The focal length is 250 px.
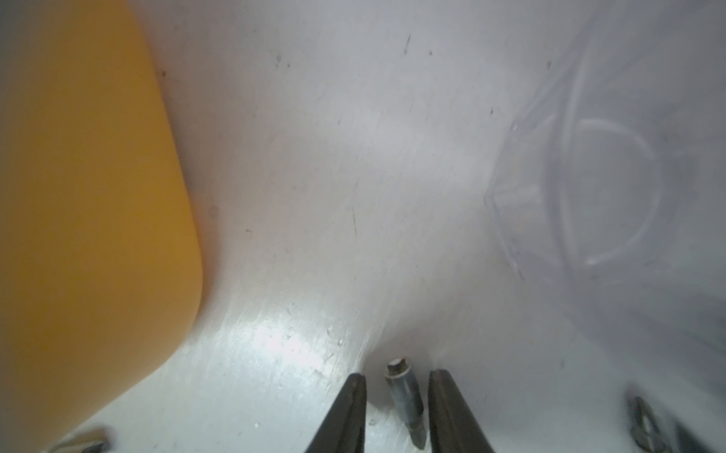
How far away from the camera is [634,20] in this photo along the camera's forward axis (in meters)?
0.09

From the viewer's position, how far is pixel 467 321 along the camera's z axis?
98 millimetres

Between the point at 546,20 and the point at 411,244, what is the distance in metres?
0.09

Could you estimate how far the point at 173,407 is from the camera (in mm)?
107

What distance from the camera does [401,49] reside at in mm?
93

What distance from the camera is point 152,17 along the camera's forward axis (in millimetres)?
95

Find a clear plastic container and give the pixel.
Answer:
(609,197)

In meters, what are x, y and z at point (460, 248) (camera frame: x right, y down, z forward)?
(0.034, 0.005, 0.096)

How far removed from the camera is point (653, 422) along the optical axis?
9.6cm

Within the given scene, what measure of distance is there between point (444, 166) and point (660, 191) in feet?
0.25

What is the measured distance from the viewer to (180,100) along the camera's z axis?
3.83 inches

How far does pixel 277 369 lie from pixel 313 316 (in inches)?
1.03

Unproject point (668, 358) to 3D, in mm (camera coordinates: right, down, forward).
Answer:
(111, 44, 95)

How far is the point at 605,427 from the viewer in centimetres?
9.9

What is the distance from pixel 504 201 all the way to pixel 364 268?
5.7 cm
